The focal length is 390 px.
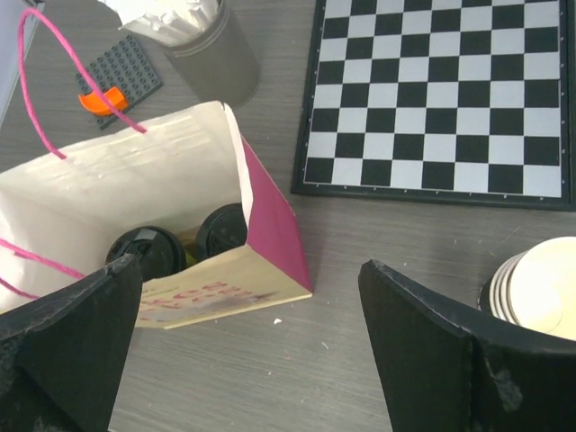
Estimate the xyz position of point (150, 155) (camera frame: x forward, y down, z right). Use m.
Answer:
(0.317, -0.051, -0.115)

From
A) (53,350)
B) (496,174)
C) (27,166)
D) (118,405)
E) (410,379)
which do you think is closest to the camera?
(53,350)

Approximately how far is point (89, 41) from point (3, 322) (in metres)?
0.755

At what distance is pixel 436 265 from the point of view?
473mm

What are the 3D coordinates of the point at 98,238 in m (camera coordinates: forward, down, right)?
(0.406, 0.024, -0.206)

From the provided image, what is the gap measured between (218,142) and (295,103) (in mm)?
276

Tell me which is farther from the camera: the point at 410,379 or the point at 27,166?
the point at 27,166

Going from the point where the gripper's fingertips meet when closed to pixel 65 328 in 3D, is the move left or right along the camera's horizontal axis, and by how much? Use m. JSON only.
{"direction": "left", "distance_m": 0.037}

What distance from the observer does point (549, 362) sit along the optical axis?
57 millimetres

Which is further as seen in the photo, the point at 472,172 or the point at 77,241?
the point at 472,172

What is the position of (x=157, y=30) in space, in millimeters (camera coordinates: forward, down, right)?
(399, -195, -138)

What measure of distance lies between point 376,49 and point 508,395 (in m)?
0.543

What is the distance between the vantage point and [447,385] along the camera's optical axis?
8.4 centimetres

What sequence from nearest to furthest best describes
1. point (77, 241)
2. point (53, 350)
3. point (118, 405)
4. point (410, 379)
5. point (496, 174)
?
1. point (53, 350)
2. point (410, 379)
3. point (77, 241)
4. point (496, 174)
5. point (118, 405)

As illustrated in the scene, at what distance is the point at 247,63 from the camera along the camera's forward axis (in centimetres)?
53.9

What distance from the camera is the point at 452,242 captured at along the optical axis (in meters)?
0.476

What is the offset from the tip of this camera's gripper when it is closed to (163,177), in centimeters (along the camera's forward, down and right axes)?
(21.1, -5.6, -10.3)

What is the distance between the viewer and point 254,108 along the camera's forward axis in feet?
1.893

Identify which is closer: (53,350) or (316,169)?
(53,350)

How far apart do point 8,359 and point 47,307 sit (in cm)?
2.6

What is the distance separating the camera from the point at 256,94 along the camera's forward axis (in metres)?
0.582

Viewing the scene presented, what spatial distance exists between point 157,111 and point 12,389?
1.980ft

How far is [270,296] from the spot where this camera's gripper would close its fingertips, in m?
0.285

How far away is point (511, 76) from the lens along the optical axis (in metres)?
0.491

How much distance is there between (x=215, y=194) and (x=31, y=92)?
526 mm

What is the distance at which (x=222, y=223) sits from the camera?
395 mm

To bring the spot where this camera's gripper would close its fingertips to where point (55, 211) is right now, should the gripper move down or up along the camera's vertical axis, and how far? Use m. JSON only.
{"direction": "up", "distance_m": 0.024}
